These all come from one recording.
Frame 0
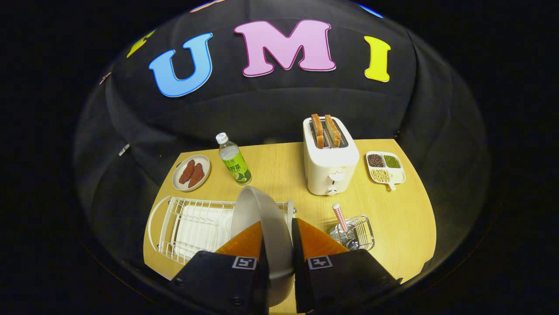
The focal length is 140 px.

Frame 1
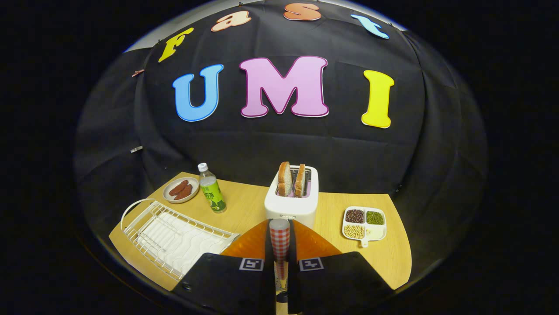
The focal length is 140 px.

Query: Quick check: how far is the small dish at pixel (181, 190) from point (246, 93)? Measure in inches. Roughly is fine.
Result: approximately 22in
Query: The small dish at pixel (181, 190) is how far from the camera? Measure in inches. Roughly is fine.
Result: approximately 21in
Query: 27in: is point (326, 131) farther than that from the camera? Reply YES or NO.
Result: NO
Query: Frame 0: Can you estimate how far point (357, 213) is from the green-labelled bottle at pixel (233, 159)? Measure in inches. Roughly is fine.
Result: approximately 15in
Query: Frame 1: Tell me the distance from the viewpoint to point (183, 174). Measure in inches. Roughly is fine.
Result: approximately 27in
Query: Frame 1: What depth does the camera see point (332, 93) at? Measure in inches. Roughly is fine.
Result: approximately 18in
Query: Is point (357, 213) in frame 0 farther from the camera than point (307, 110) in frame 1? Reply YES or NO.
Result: NO
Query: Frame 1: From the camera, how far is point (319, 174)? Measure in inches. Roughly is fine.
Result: approximately 25in
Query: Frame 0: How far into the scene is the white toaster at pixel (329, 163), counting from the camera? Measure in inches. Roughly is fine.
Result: approximately 12in
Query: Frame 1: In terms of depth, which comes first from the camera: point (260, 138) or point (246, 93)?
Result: point (246, 93)
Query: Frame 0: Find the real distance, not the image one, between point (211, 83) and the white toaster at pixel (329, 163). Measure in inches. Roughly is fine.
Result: approximately 21in
